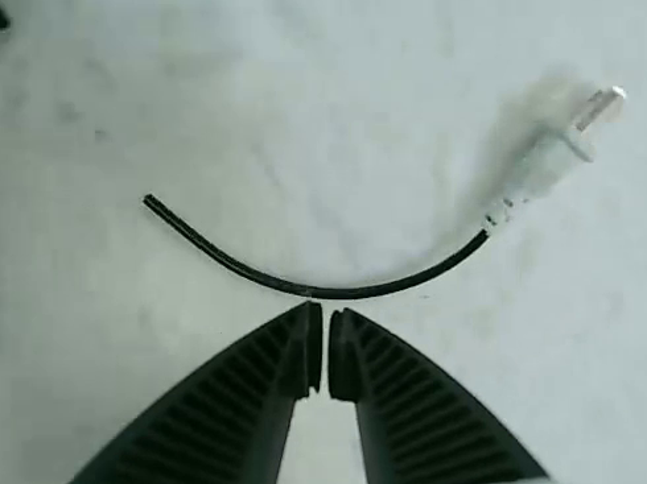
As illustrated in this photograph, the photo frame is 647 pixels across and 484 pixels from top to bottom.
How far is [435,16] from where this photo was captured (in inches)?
7.00

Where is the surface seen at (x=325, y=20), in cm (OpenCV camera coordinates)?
(0.1, -6.7, 18.2)

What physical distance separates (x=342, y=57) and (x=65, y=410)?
0.538 ft

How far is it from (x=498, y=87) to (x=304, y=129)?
0.062 metres

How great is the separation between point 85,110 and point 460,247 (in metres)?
0.130

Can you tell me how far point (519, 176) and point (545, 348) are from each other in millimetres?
60

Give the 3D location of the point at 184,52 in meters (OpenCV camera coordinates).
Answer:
(-0.043, -0.059, 0.191)

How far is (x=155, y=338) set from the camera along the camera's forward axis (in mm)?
216

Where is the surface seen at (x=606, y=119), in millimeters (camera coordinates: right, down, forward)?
(86, -37, 177)

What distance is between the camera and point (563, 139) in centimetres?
18.0

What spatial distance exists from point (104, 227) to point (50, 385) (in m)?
0.067

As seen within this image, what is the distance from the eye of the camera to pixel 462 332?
0.200m

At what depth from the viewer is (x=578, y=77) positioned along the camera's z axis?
17.5 cm

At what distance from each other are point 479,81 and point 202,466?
0.457ft

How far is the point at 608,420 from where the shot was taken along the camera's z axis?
0.201 metres

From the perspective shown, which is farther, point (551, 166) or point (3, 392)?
point (3, 392)

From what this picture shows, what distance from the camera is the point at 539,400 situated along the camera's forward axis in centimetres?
20.3

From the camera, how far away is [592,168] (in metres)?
0.181

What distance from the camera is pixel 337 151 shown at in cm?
19.1
